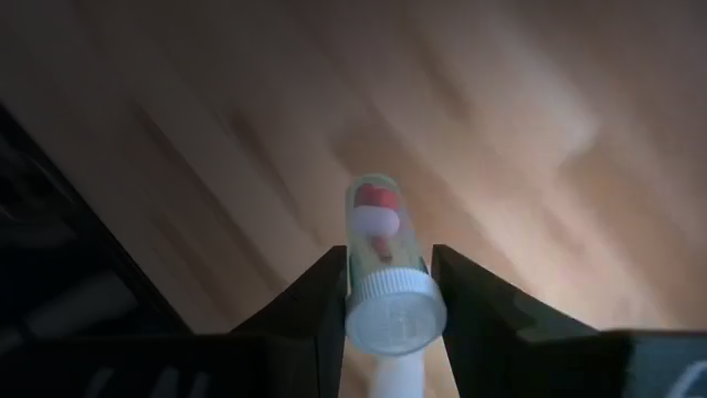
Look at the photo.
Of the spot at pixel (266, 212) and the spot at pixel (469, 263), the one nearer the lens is the spot at pixel (469, 263).
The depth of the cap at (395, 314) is 8.3 centimetres.
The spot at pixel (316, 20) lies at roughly 22.8 centimetres from the camera.
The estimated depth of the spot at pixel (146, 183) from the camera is 27.5 centimetres.
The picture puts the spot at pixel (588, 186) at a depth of 20.6 centimetres.
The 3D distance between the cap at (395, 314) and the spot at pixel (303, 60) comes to 19.6 centimetres.
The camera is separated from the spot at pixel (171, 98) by 26.0 centimetres.
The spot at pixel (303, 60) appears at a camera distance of 23.4 centimetres.
